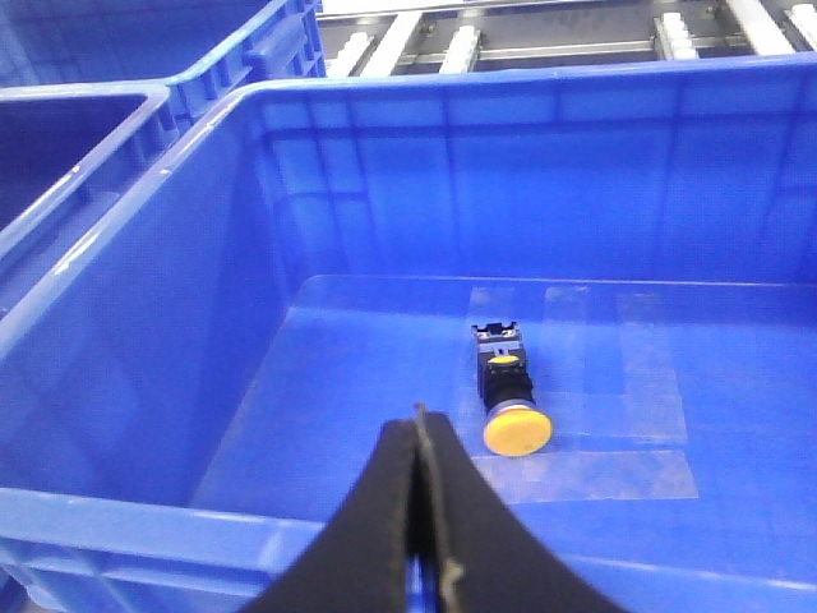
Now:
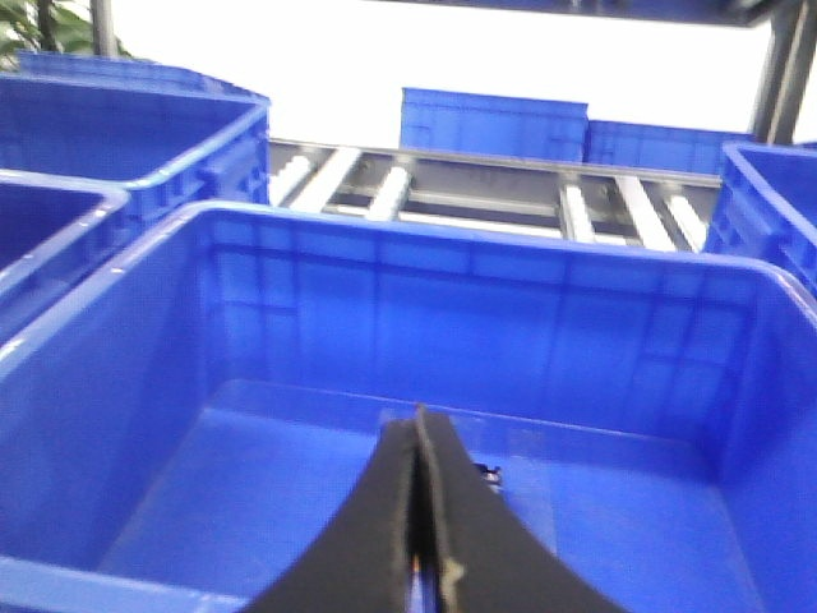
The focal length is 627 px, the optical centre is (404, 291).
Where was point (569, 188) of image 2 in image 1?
[666, 14]
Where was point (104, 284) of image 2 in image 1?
[151, 188]
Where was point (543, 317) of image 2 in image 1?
[650, 161]
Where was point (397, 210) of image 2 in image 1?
[468, 71]
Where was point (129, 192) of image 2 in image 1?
[171, 87]
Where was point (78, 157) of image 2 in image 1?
[130, 68]
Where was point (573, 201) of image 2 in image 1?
[672, 28]
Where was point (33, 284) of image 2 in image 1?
[85, 198]
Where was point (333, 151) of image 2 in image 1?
[392, 18]
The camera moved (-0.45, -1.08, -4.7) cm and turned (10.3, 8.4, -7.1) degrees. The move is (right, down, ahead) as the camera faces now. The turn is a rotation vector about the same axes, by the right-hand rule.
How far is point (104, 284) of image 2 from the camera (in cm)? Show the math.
Same point in image 1: (151, 188)
Lens distortion: small
Corrected for the turn = (151, 188) rotated by (-10.3, -8.4, 7.1) degrees = (51, 260)
Shift in x = 51 - 104 = -53 px
Pixels from centre = 51 - 404 = -353 px
Depth = (focal length * move right - pixels from centre * move ahead) / shift = (627 * (-0.45) - (-353) * (-4.7)) / (-53) = (-282.15 - 1659.1) / (-53) = -1941.25 / (-53) = 36.6 cm
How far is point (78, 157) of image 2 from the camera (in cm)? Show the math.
Same point in image 1: (130, 68)
Lens distortion: small
Corrected for the turn = (130, 68) rotated by (-10.3, -8.4, 7.1) degrees = (55, 139)
Shift in x = 55 - 78 = -23 px
Pixels from centre = 55 - 404 = -349 px
Depth = (focal length * move right - pixels from centre * move ahead) / shift = (627 * (-0.45) - (-349) * (-4.7)) / (-23) = (-282.15 - 1640.3) / (-23) = -1922.45 / (-23) = 83.6 cm
